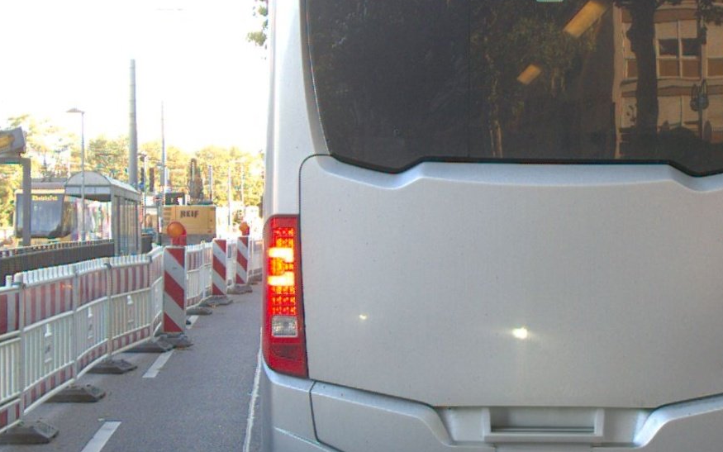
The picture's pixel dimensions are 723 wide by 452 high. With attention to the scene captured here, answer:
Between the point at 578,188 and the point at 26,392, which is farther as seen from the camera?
the point at 26,392

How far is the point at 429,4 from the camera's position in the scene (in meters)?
5.78

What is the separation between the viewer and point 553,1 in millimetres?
5731

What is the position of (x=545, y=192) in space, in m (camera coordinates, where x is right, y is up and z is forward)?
(0.80, 0.14, 5.73)

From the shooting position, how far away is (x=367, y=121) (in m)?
5.79

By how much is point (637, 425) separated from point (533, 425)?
0.47 meters

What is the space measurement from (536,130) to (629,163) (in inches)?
16.8

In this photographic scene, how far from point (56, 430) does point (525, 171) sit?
497cm

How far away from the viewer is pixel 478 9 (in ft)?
18.9

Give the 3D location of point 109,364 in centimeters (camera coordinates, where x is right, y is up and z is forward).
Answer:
(-255, -134, 1361)

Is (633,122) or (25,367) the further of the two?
(25,367)

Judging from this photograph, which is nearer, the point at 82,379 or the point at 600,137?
the point at 600,137

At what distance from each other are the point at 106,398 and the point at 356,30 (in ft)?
21.9

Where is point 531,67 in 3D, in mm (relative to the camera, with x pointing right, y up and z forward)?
(739, 658, 5772)

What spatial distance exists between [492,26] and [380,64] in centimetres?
51

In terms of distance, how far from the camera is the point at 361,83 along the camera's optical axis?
578 centimetres

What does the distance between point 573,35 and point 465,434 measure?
5.62 feet

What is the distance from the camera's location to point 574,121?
227 inches

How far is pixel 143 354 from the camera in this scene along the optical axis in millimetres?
15573

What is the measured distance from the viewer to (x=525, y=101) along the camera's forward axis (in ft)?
19.0

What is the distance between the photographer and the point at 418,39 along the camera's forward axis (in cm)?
579

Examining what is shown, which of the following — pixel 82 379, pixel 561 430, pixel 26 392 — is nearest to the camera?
pixel 561 430

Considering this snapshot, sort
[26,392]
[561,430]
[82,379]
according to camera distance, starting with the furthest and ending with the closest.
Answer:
[82,379]
[26,392]
[561,430]
